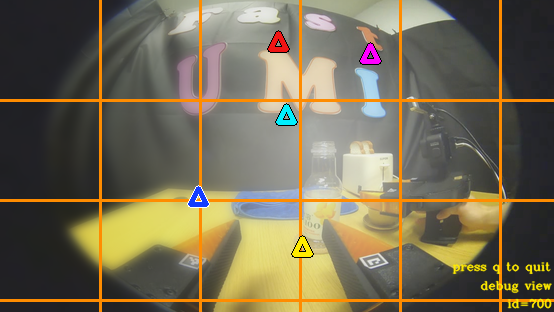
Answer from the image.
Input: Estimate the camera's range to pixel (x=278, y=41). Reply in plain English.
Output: Its depth is about 543 millimetres.
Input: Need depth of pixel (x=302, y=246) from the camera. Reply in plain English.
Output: It's 235 millimetres away.
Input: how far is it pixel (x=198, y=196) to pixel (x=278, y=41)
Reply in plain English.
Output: That's roughly 809 millimetres.
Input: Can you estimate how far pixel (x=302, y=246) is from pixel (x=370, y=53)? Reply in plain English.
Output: My estimate is 1074 millimetres.
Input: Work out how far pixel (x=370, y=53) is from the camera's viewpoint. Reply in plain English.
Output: That's 639 millimetres.
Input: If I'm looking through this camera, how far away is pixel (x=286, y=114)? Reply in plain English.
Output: I'd say 591 millimetres.
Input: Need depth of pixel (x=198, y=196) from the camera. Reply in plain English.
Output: 542 millimetres, roughly.
